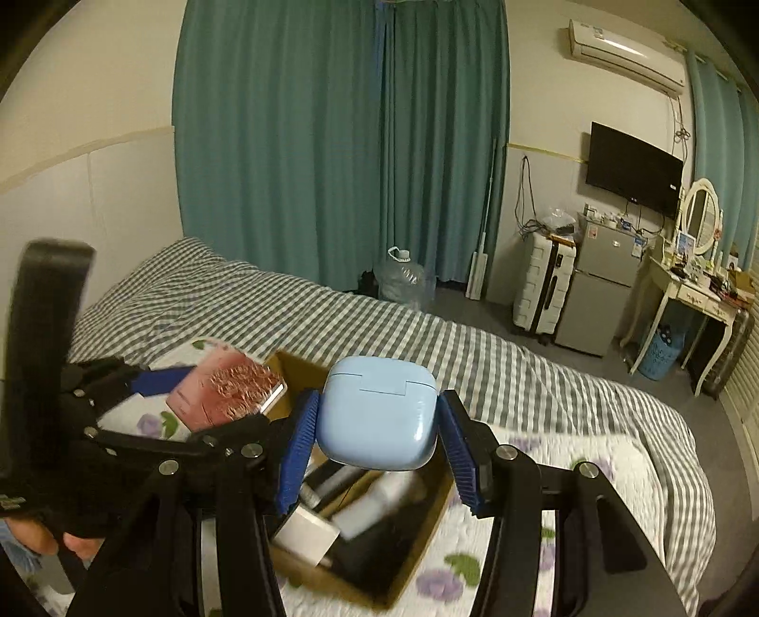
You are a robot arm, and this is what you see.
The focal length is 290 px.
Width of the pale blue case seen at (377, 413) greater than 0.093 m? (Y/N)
N

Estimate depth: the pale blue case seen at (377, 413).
10.3 cm

